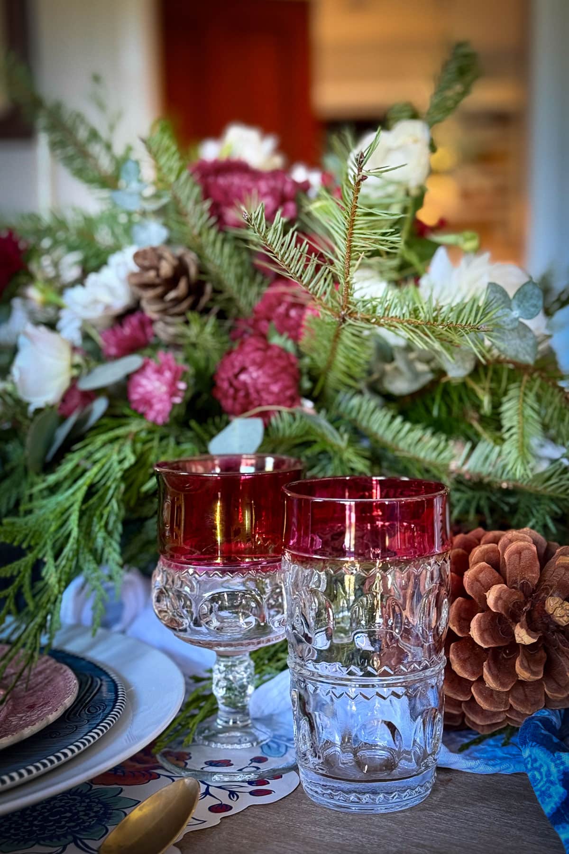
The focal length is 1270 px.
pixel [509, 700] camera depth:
554mm
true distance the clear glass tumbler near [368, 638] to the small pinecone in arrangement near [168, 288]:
262mm
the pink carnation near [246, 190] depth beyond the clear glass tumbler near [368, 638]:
208mm
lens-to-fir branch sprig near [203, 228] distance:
708mm
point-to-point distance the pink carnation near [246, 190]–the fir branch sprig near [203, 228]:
42mm
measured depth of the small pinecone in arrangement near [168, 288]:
703mm
